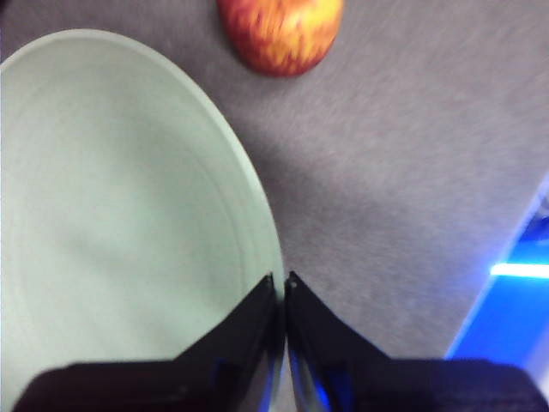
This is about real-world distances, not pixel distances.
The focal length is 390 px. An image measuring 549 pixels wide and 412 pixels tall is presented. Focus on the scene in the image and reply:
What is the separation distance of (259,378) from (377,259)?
17.1 cm

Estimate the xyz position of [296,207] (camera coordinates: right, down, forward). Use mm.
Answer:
(10, 0, 256)

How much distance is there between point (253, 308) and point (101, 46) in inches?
4.59

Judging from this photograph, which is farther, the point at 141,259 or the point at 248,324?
the point at 141,259

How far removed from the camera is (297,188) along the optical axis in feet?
0.85

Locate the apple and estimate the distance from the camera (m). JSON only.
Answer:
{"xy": [280, 29], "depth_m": 0.213}

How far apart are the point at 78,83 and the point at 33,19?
0.614 ft

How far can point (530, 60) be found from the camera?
24.9cm

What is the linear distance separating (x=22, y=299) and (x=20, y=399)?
17.3 cm

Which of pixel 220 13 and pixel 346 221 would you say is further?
pixel 346 221

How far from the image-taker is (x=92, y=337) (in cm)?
19.1

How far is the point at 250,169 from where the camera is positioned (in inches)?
5.29

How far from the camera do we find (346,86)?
0.26m

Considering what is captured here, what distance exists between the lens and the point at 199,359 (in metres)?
0.08

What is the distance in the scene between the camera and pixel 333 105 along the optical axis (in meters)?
0.26

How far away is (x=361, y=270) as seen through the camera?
24.9cm

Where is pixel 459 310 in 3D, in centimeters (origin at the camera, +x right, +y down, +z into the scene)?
(11.0, 6.4, 24.2)

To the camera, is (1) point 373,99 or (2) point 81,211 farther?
(1) point 373,99
